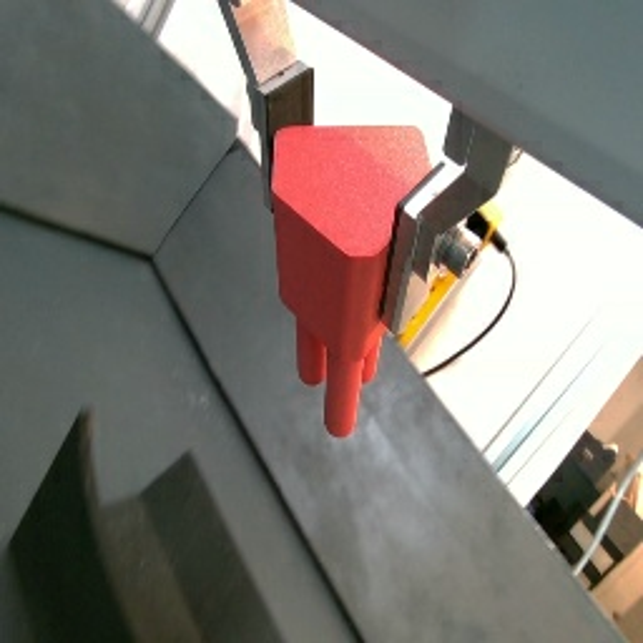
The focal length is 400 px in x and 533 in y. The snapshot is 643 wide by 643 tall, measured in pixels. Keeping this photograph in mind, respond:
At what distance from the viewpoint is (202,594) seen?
247mm

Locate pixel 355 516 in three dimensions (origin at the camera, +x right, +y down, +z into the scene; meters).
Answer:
(0.041, 0.142, 0.386)

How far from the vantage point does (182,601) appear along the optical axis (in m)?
0.24

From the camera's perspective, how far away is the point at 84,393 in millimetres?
299

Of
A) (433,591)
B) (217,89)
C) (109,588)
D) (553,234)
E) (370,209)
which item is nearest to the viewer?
(370,209)

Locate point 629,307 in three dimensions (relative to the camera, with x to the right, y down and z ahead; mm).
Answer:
(373, -15, 460)

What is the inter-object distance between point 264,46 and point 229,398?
33.4cm

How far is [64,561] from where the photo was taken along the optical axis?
0.18 meters

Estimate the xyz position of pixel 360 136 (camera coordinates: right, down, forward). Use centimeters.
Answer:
(1.6, -5.0, 13.9)

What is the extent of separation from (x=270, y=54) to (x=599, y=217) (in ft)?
1.70

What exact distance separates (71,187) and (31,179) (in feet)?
0.12

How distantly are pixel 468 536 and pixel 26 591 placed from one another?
363 millimetres

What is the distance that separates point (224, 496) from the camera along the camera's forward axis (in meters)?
0.34

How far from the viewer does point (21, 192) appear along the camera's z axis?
1.197 feet

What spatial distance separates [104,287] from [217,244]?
6.13 inches

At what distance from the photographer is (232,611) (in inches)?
9.63

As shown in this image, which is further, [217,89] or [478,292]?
[217,89]

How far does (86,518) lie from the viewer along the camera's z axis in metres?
0.18

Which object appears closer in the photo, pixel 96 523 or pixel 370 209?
pixel 370 209

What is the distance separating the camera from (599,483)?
3372mm

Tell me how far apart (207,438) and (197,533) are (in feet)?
0.38

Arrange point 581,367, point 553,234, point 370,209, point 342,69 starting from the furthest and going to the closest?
point 342,69
point 553,234
point 581,367
point 370,209
